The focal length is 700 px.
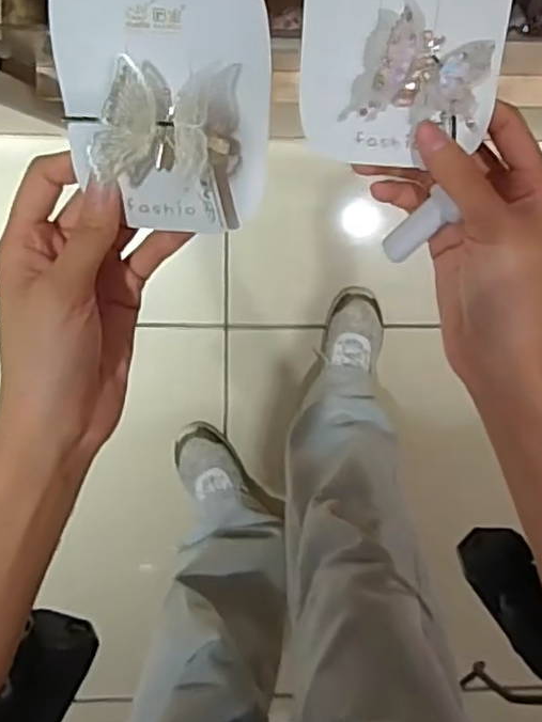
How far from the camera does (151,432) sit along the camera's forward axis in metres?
1.158

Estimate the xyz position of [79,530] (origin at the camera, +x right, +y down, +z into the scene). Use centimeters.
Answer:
(-29.5, 25.2, 116.2)

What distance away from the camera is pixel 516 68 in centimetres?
65.5

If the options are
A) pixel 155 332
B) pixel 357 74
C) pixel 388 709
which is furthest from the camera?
pixel 155 332

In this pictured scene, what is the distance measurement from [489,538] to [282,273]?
2.712ft

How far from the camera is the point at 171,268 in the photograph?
110.4cm

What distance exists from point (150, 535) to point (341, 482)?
0.399 meters

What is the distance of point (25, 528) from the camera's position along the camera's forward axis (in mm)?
297

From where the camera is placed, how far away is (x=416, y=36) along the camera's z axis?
26.5 cm

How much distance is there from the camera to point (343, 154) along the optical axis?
303 millimetres

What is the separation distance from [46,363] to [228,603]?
0.736m

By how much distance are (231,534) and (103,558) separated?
236 mm

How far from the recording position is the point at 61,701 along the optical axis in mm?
351

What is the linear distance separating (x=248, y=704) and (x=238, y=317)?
0.563 meters

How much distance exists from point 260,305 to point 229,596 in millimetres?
437

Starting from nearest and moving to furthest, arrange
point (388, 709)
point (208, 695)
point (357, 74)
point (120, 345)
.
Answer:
point (357, 74)
point (120, 345)
point (388, 709)
point (208, 695)

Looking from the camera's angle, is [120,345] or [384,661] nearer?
[120,345]

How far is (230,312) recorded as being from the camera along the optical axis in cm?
114.8

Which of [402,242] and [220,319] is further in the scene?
[220,319]

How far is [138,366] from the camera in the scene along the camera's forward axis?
113.2cm

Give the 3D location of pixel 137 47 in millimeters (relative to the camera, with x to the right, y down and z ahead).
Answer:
(-51, -120, 251)

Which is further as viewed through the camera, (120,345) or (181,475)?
(181,475)

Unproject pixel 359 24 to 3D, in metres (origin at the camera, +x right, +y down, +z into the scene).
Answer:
(0.037, -0.143, 0.274)
